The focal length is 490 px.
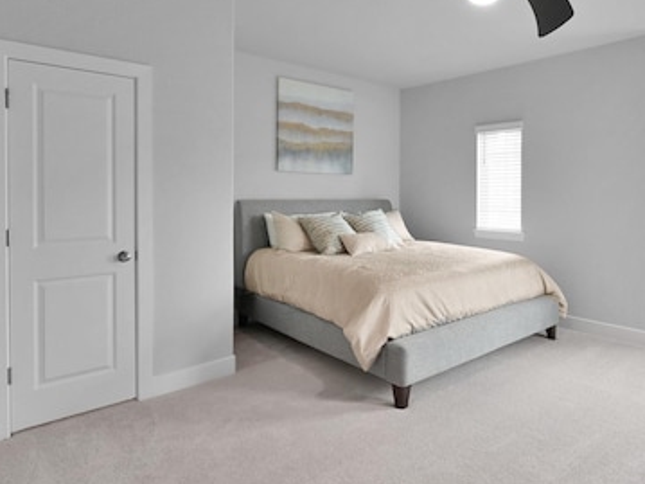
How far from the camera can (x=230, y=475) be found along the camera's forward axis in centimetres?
243

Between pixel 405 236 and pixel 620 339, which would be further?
pixel 405 236

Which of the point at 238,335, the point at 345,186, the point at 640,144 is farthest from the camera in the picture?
the point at 345,186

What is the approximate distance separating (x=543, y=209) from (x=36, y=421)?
4.22 metres

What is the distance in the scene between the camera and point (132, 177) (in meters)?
3.17

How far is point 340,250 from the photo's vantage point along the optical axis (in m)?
4.57

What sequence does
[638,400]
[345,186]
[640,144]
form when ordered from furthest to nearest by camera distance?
[345,186] > [640,144] > [638,400]

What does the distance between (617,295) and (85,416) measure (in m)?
4.04

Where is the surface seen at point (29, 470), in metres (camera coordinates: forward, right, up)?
(2.61, -1.30, -1.03)

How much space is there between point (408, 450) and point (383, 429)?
262mm

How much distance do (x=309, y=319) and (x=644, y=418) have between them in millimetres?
2276

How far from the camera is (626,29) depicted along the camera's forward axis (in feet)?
11.6

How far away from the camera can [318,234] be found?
463 centimetres

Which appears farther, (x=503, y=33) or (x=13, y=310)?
(x=503, y=33)

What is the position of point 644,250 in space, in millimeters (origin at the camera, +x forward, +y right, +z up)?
(3810, 2733, -83)

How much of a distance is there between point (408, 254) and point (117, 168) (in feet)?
7.70

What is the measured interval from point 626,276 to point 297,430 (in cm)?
306

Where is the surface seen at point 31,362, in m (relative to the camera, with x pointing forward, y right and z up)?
(2.98, -1.51, -0.62)

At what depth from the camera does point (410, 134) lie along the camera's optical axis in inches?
239

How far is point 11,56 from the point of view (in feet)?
9.10

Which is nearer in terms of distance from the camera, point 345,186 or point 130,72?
point 130,72

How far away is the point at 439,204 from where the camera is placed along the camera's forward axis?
5.78 meters

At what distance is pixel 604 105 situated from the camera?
13.1 feet
